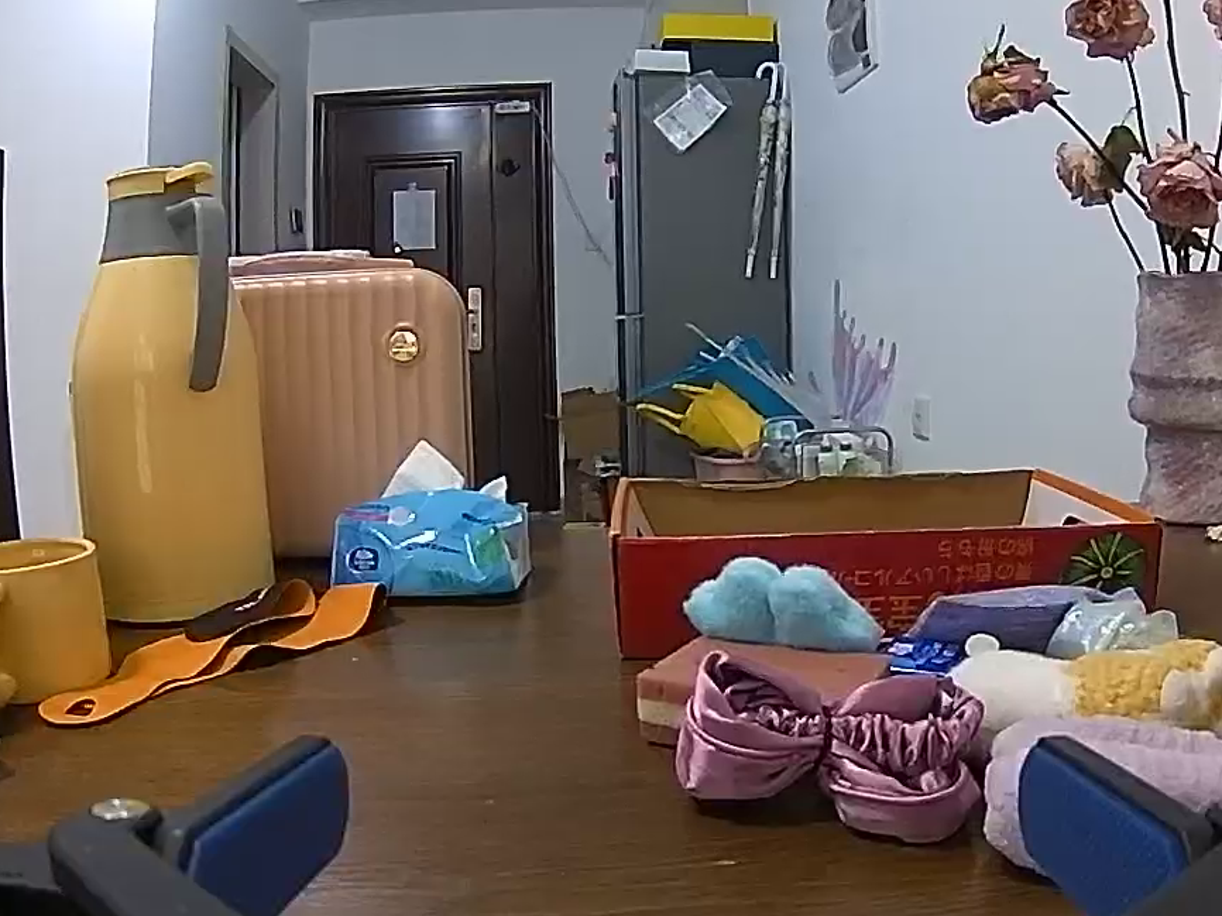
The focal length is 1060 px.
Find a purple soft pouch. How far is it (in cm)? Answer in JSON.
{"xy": [1025, 617], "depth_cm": 51.5}
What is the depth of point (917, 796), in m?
0.363
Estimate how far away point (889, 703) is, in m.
0.404
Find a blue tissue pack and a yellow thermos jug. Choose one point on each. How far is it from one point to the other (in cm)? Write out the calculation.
Blue tissue pack: at (452, 541), depth ≈ 72.0 cm
Yellow thermos jug: at (162, 356), depth ≈ 63.0 cm
Difference across the image ≈ 21.9 cm
Depth difference = 72.0 − 63.0 = 9.0 cm
Distance = √(difference across the image² + depth difference²) = √(21.9² + 9.0²) = 23.7 cm
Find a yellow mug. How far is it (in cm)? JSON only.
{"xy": [28, 637], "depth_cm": 48.6}
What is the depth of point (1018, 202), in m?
1.766
